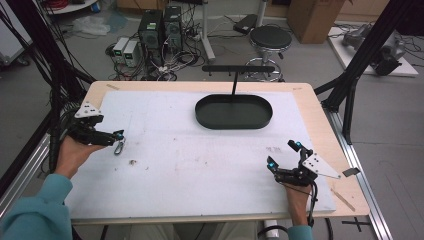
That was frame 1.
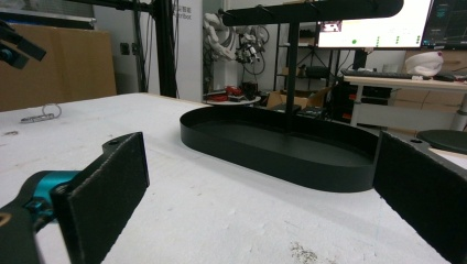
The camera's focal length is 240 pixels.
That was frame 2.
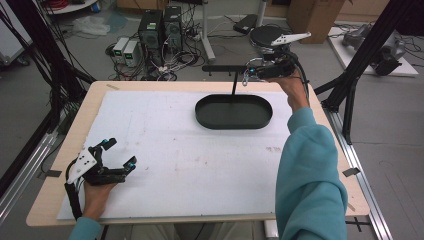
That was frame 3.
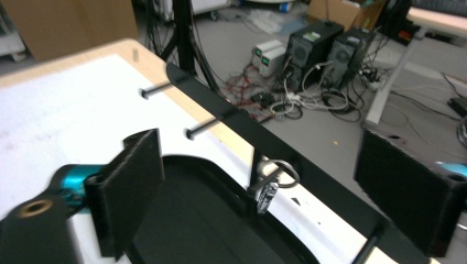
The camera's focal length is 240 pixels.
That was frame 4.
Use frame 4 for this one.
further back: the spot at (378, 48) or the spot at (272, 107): The spot at (378, 48)
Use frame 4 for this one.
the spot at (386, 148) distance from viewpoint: 8.3cm
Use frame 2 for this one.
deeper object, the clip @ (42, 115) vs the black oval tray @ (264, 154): The clip
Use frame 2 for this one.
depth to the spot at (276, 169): 26.1cm
